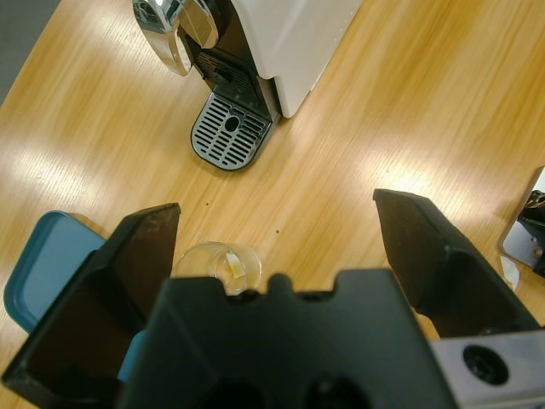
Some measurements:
**Could you tell me how far apart the point at [485, 100] and the point at [23, 219] really are? In inches, please.**
24.5 in

**Is the point at [335, 33] less than 24 in away from where the picture was taken? (Y/N)**
Y

**Figure out whether the point at [312, 20] or the point at [120, 97] is nearer the camera.**
The point at [312, 20]

**Compare the depth of the point at [23, 219] and the point at [477, 60]. Which is farther?**
The point at [23, 219]

**i need the depth for the point at [423, 66]
In inches, please.**
11.5 in

